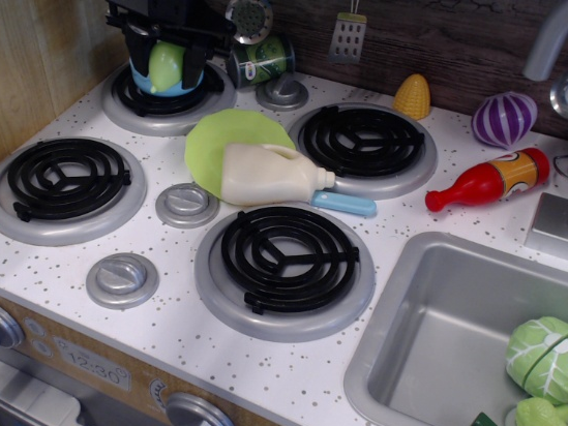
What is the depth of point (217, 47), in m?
0.49
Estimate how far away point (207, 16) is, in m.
0.47
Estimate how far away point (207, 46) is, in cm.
48.1
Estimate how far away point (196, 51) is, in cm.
48.2
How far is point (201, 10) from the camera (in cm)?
47.7
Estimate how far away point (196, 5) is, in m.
0.48
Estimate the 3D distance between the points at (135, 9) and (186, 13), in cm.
4.0
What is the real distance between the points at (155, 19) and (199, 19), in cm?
3.2
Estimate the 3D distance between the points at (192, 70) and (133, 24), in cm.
5.7
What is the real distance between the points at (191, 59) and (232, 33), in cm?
4.0
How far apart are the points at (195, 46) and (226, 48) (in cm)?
2.4
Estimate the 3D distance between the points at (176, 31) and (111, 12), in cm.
5.3
